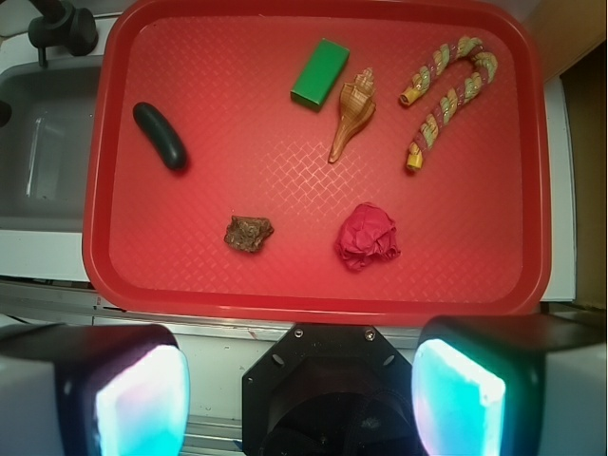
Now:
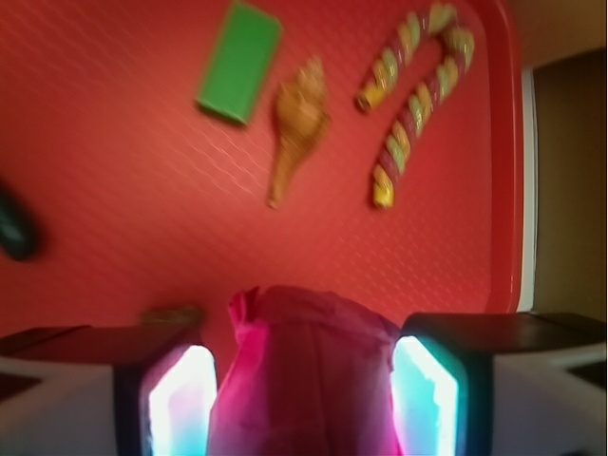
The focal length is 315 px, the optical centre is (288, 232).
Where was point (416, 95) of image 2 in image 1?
[446, 96]
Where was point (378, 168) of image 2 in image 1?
[412, 144]
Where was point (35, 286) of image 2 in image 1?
[177, 191]
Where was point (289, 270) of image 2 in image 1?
[338, 210]
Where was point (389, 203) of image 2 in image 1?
[419, 166]
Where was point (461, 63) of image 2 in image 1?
[484, 75]
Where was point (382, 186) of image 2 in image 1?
[413, 154]
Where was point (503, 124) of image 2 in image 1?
[528, 123]
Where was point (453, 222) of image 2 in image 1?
[482, 198]
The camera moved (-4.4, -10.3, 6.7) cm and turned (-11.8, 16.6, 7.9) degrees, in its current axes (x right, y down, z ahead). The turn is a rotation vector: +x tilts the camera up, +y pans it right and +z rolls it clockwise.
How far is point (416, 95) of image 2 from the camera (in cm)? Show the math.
Match in image 1: (446, 96)
Lens distortion: small
Corrected for the turn = (446, 96) rotated by (11.8, -16.6, -7.9) degrees = (331, 12)
Shift in x = 331 - 416 = -85 px
Pixels from centre = 331 - 288 = 43 px
Depth = (focal length * move right - pixels from centre * move ahead) / shift = (315 * (-4.4) - 43 * 6.7) / (-85) = (-1386 - 288.1) / (-85) = -1674.1 / (-85) = 19.7 cm
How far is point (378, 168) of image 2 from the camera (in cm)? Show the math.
Match in image 1: (412, 144)
Lens distortion: small
Corrected for the turn = (412, 144) rotated by (11.8, -16.6, -7.9) degrees = (303, 66)
Shift in y = 66 - 168 = -102 px
Pixels from centre = 66 - 232 = -166 px
Depth = (focal length * move down - pixels from centre * move ahead) / shift = (315 * (-10.3) - (-166) * 6.7) / (-102) = (-3244.5 - (-1112.2)) / (-102) = -2132.3 / (-102) = 20.9 cm
